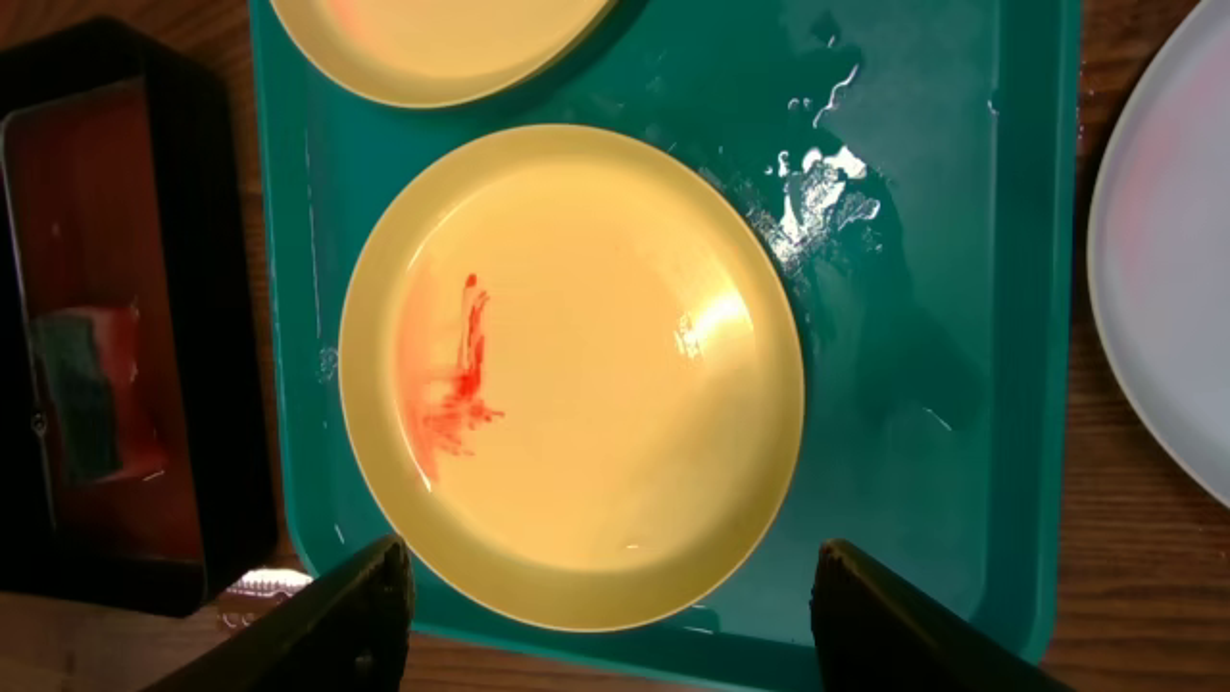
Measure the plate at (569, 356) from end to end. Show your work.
Real size ≈ 18.7 cm
Edges: (571, 125), (571, 629)
Size in pixels = 629 − 125 = 504 px
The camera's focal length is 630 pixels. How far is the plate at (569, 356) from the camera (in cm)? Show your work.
Depth = focal length × real size / size in pixels = 630 × 18.7 / 504 = 23.4 cm
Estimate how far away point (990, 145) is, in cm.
18.8
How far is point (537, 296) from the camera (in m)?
0.244
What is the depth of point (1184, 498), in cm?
18.1
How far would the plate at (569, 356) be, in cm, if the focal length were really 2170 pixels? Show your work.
Depth = focal length × real size / size in pixels = 2170 × 18.7 / 504 = 80.5 cm
